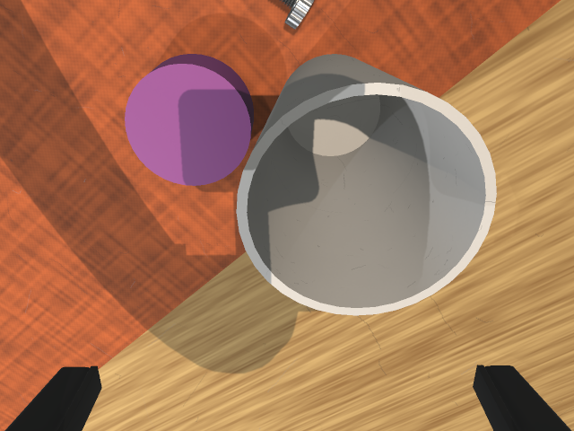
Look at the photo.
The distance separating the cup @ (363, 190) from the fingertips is 12 centimetres.
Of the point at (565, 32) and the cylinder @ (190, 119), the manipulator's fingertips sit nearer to the cylinder @ (190, 119).
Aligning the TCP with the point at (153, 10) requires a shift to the left.
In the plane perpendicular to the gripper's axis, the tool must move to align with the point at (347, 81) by 2 centimetres to the right and 6 centimetres up.
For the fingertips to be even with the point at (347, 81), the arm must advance 5 centimetres.
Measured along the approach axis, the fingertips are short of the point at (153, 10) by 15 centimetres.
